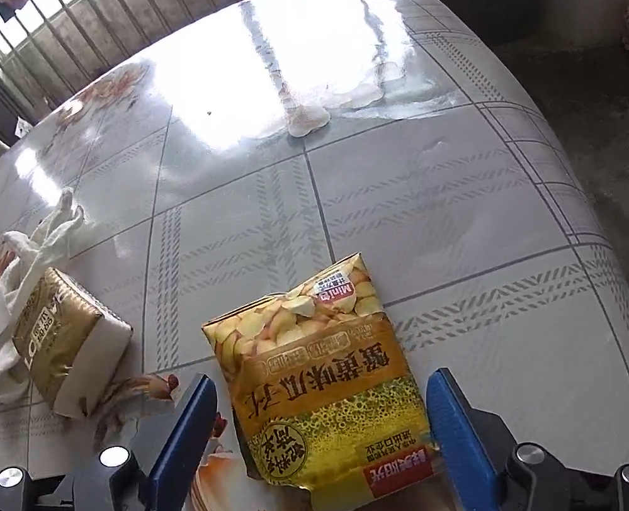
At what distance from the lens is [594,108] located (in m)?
0.77

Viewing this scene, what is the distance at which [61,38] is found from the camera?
5.739 feet

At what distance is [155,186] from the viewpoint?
23.7 centimetres

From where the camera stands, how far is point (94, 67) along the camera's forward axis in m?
2.00

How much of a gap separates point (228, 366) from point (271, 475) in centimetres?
4.1

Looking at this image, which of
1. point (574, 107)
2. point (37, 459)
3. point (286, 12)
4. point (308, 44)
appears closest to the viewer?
point (37, 459)

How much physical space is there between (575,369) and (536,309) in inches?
1.06

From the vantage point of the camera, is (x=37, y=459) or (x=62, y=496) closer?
(x=62, y=496)

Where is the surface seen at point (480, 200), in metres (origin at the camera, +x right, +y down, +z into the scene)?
(0.072, -0.025, 0.157)

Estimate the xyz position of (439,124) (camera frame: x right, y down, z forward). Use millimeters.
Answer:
(66, -70, 190)

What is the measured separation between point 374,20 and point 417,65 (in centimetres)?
9.3

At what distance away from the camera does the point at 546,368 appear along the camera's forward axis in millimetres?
112

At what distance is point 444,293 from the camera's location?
0.14m

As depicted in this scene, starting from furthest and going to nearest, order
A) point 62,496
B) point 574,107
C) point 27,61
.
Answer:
point 27,61 → point 574,107 → point 62,496

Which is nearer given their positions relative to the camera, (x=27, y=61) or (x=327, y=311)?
(x=327, y=311)

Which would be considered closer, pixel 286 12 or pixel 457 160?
pixel 457 160

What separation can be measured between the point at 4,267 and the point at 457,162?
1.204 ft

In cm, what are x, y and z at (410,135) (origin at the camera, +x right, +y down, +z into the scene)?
(4.9, -6.3, 19.1)

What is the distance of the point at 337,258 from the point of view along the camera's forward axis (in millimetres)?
162

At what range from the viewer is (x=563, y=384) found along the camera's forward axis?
4.21 inches

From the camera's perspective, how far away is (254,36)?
328 mm

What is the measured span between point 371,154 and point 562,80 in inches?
41.54

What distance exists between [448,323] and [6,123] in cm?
193.3
